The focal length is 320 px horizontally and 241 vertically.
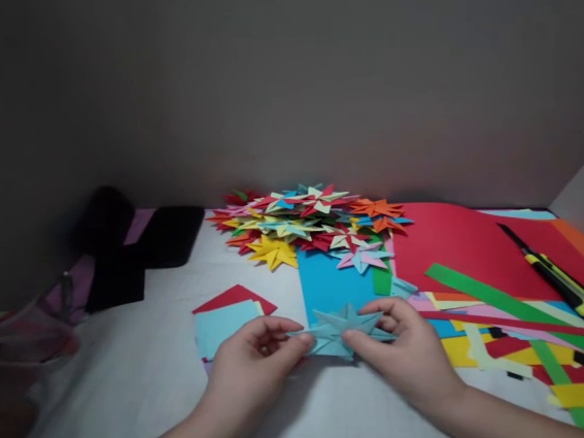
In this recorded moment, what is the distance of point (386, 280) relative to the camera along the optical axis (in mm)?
423

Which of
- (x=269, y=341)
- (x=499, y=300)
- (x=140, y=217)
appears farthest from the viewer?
(x=140, y=217)

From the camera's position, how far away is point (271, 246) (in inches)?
18.68

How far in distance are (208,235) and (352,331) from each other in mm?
318

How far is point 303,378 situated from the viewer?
32.3 cm

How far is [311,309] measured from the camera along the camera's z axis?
39.2 cm

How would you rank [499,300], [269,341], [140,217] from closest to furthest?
[269,341] < [499,300] < [140,217]

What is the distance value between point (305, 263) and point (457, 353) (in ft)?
0.76

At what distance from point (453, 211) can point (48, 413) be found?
0.60 metres

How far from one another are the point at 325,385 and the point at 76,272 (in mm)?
377

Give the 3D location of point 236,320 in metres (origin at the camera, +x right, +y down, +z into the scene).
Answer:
(-0.063, 0.157, 0.384)

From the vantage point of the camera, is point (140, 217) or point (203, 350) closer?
point (203, 350)

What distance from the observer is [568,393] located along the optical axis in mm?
295

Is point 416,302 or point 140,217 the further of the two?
point 140,217

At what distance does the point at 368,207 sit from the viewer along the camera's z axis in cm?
51.6

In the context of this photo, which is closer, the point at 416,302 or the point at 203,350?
the point at 203,350

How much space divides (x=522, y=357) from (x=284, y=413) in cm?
26.0

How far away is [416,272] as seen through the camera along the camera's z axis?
430mm

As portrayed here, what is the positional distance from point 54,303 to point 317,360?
13.01 inches

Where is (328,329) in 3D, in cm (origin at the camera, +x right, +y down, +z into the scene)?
(3.6, 14.4, 31.4)

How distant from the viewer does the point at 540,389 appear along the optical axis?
299 millimetres

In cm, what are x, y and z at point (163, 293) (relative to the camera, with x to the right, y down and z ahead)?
(-15.9, 12.5, 42.5)

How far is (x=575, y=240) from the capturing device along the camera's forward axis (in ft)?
1.58
